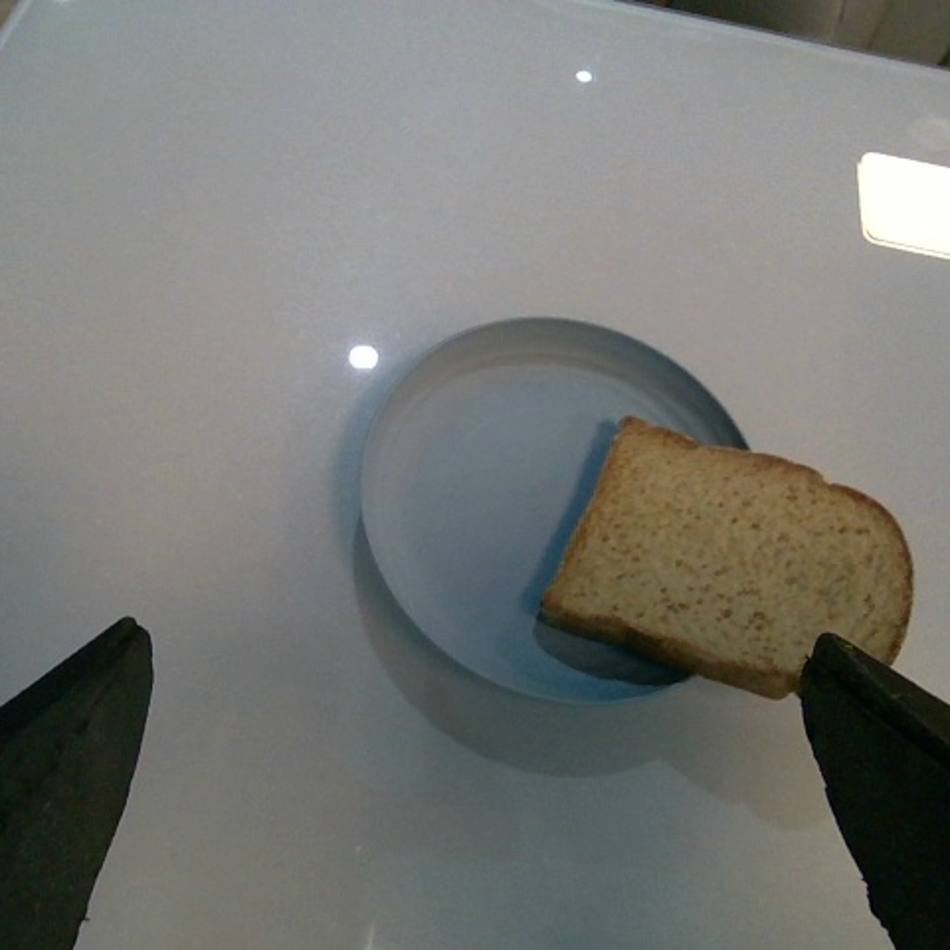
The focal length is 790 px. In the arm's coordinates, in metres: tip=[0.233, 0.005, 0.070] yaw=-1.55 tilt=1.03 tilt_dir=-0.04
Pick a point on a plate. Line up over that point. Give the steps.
Plate: pixel (487, 444)
Going straight down, the gripper lands at: (352, 835)
Offset right in the image: about 0.062 m
Offset up in the image: about 0.184 m
Image right, in the arm's axes = (cos(yaw), sin(yaw)) = (cos(-1.55), sin(-1.55)) = (0.021, -1.000)
Image up, in the arm's axes = (-sin(yaw), cos(yaw)) = (1.000, 0.021)
Move = offset right * image right + offset up * image up = 0.062 * (0.021, -1.000) + 0.184 * (1.000, 0.021) = (0.185, -0.058) m
Goal = tip + move = (0.233, 0.005) + (0.185, -0.058) = (0.418, -0.053) m
Length of the move = sqrt(0.185^2 + (-0.058)^2) = 0.194 m
Lined up before moving (within 0.02 m)? 0.194 >= 0.02, so no
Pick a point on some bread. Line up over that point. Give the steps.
Bread: pixel (711, 559)
Going straight down, the gripper lands at: (352, 835)
Offset right in the image: about 0.152 m
Offset up in the image: about 0.111 m
Image right, in the arm's axes = (cos(yaw), sin(yaw)) = (cos(-1.55), sin(-1.55)) = (0.021, -1.000)
Image up, in the arm's axes = (-sin(yaw), cos(yaw)) = (1.000, 0.021)
Move = offset right * image right + offset up * image up = 0.152 * (0.021, -1.000) + 0.111 * (1.000, 0.021) = (0.114, -0.150) m
Goal = tip + move = (0.233, 0.005) + (0.114, -0.150) = (0.347, -0.145) m
Length of the move = sqrt(0.114^2 + (-0.150)^2) = 0.188 m
Lined up before moving (within 0.02 m)? 0.188 >= 0.02, so no
